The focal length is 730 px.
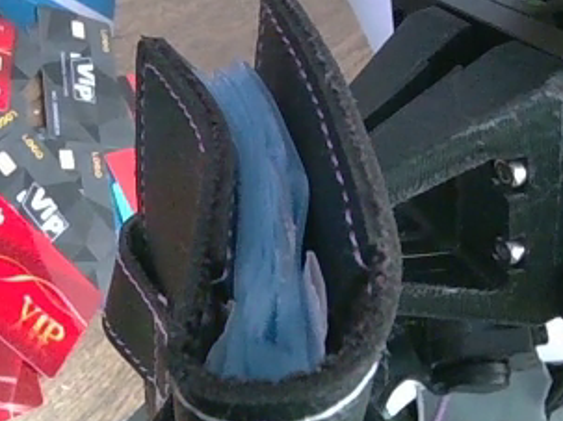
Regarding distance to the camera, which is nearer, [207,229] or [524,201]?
[207,229]

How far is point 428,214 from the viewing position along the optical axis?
18.0 cm

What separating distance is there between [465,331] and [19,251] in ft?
0.89

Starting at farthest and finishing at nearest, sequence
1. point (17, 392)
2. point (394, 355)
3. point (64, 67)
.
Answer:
1. point (394, 355)
2. point (64, 67)
3. point (17, 392)

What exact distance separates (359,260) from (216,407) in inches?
0.79

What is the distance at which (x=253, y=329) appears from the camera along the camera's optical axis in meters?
0.07

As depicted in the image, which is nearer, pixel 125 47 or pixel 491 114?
pixel 491 114

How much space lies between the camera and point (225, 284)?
0.08m

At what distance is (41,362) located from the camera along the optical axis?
0.37 meters

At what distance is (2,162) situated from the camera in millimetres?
374

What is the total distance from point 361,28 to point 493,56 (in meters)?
0.60

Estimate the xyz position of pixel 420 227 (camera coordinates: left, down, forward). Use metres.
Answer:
(-0.034, 0.004, 0.181)

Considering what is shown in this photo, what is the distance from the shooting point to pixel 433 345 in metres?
0.49

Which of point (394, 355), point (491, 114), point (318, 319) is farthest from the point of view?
point (394, 355)

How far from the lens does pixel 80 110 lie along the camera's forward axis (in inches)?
16.65

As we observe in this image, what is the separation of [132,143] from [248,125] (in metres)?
0.37

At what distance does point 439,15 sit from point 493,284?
6.3 centimetres

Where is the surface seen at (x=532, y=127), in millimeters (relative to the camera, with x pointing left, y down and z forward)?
(-49, -16, 142)

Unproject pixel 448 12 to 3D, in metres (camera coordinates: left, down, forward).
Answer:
(-0.040, -0.047, 0.170)

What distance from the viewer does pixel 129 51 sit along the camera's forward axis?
0.47 metres

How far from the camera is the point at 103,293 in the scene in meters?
0.40

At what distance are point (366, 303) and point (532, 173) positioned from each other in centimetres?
9.2

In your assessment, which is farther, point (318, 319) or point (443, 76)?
point (443, 76)
